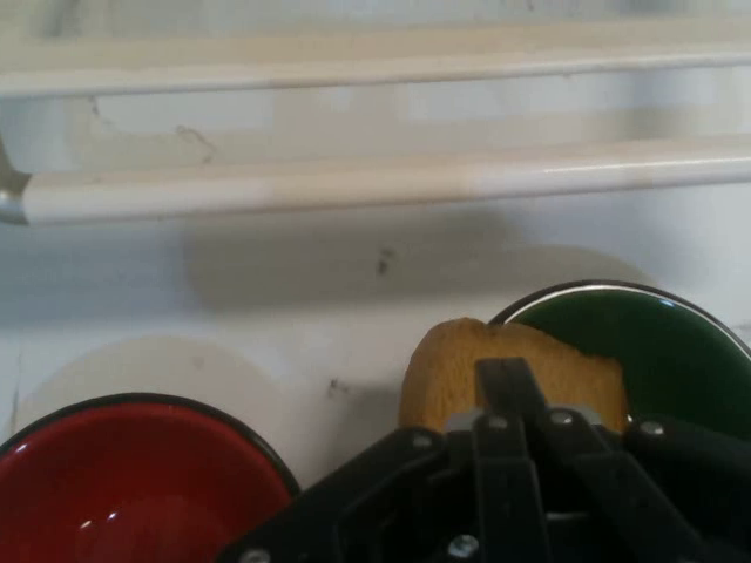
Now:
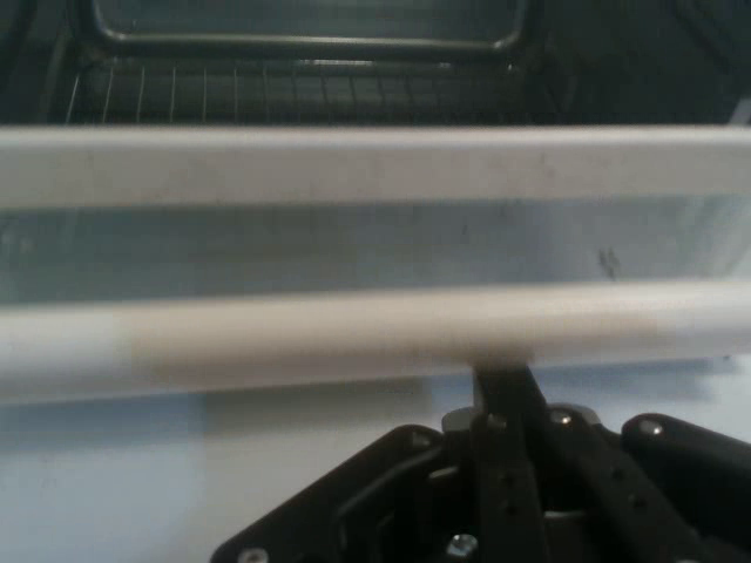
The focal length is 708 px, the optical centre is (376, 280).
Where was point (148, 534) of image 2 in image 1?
[210, 19]
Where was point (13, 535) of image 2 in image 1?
[97, 18]
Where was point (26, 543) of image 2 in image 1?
[108, 24]
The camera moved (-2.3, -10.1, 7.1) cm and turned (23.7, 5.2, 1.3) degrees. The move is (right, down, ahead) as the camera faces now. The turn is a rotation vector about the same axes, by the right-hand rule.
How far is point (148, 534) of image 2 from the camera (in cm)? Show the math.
Same point in image 1: (210, 19)
Lens distortion: small
With the camera's turn undone = (210, 19) rotated by (-23.7, -5.2, -1.3) degrees = (150, 325)
Parallax in y = 325 - 534 = -209 px
Pixels from centre = 325 - 280 = 45 px
Depth = (focal length * move down - pixels from centre * move ahead) / parallax = (708 * (-10.1) - 45 * 7.1) / (-209) = (-7150.8 - 319.5) / (-209) = -7470.3 / (-209) = 35.7 cm
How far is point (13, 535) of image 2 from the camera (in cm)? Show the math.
Same point in image 1: (97, 18)
Lens distortion: small
With the camera's turn undone = (97, 18) rotated by (-23.7, -5.2, -1.3) degrees = (36, 325)
Parallax in y = 325 - 535 = -210 px
Pixels from centre = 325 - 280 = 45 px
Depth = (focal length * move down - pixels from centre * move ahead) / parallax = (708 * (-10.1) - 45 * 7.1) / (-210) = (-7150.8 - 319.5) / (-210) = -7470.3 / (-210) = 35.6 cm
